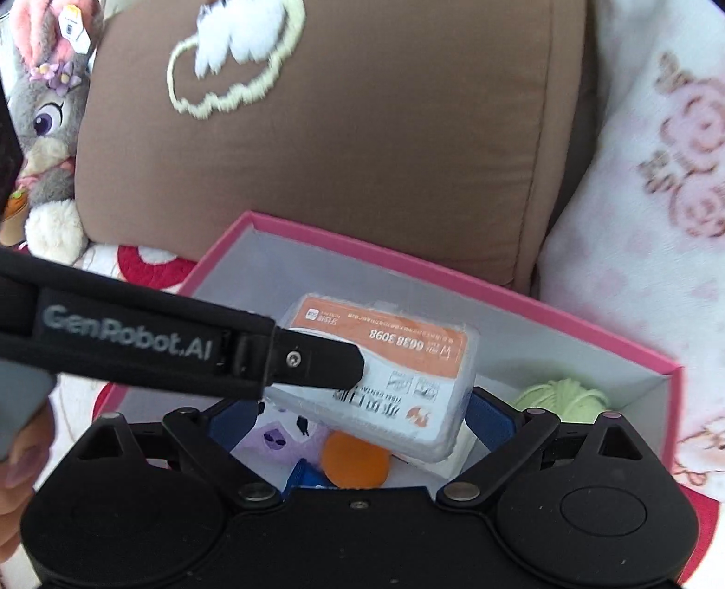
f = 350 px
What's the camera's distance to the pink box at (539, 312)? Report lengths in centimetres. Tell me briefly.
The camera is 15.6 cm from the pink box at (539, 312).

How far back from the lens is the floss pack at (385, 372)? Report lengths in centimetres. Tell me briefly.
12.0 cm or so.

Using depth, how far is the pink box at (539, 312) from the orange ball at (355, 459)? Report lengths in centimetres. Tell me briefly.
13.2 cm

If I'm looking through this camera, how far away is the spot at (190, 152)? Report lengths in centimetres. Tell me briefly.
Estimated at 22.1 cm.

